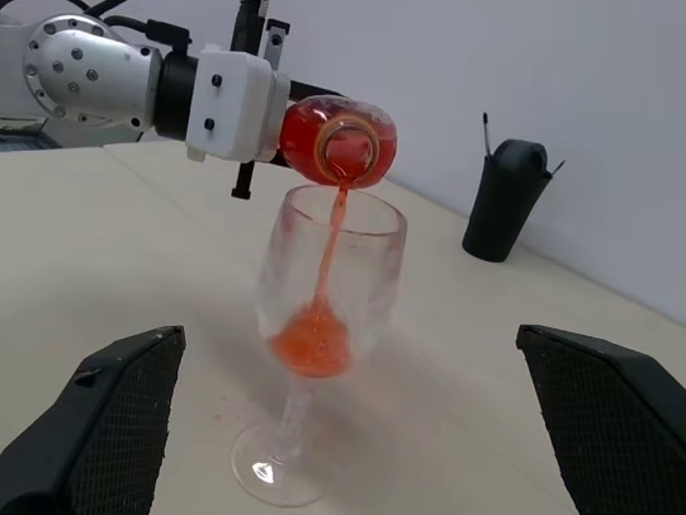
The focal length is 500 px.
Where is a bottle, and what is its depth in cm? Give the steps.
Pixel: (339, 140)
Edge pixels: (280, 133), (396, 149)
Size in pixels = √((396 - 280)² + (149 - 133)²) = 117 px
Actual size ≈ 5.8 cm
Distance from the camera = focal length × actual size / size in pixels = 500 × 5.8 / 117 = 24.8 cm
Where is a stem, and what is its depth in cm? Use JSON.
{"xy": [291, 429], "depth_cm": 31.3}
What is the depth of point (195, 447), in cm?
31.5
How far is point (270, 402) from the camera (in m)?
0.36
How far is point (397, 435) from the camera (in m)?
0.35
